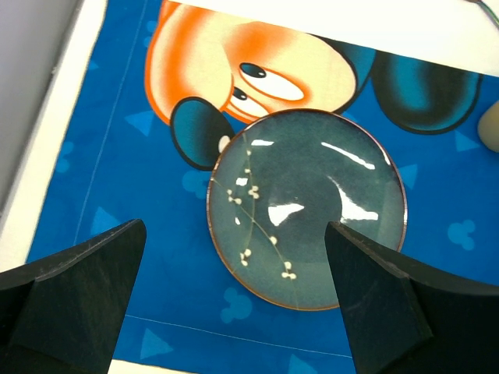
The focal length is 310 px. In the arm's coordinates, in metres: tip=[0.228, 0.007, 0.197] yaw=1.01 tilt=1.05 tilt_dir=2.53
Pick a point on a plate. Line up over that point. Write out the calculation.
Plate: pixel (306, 206)
Where the gripper would land: (227, 235)
Gap right in the picture ≈ 0.087 m
Gap up in the picture ≈ 0.032 m
Picture right, in the arm's axes = (cos(yaw), sin(yaw)) = (cos(1.01), sin(1.01)) = (0.532, 0.847)
Picture up, in the arm's axes = (-sin(yaw), cos(yaw)) = (-0.847, 0.532)
Move = gap right * picture right + gap up * picture up = 0.087 * (0.532, 0.847) + 0.032 * (-0.847, 0.532) = (0.019, 0.091) m
Target = tip + move = (0.228, 0.007) + (0.019, 0.091) = (0.247, 0.098) m
Distance to move = sqrt(0.019^2 + 0.091^2) = 0.093 m
Lined up before moving (within 0.02 m)? 0.093 >= 0.02, so no
